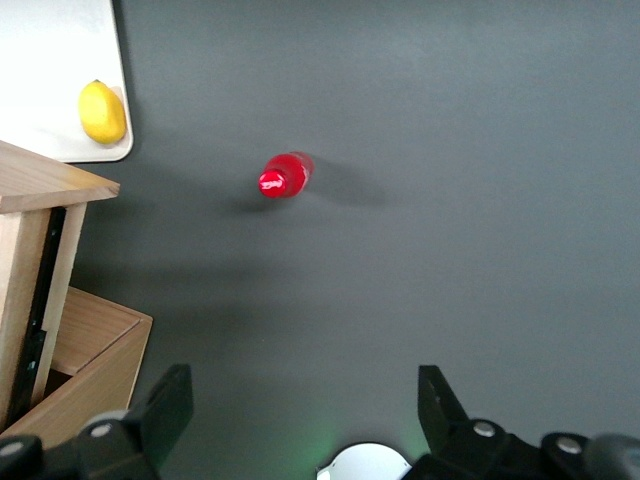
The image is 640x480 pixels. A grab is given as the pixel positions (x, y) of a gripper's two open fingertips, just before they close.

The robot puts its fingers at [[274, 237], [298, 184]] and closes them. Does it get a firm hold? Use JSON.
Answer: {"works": false, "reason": "slips"}

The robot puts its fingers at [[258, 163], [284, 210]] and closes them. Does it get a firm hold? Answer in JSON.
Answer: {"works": true}

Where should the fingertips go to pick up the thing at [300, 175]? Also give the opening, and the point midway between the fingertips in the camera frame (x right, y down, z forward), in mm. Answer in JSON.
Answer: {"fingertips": [[256, 160], [306, 195]], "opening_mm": 65, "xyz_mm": [-46, -66, 409]}

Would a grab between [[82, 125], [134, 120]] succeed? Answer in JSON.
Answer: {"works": true}

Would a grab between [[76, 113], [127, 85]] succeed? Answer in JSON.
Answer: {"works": true}

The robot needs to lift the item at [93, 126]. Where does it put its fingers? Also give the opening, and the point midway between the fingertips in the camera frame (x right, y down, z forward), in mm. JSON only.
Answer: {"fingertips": [[102, 79], [115, 145]], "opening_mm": 90, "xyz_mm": [-304, -180, 539]}

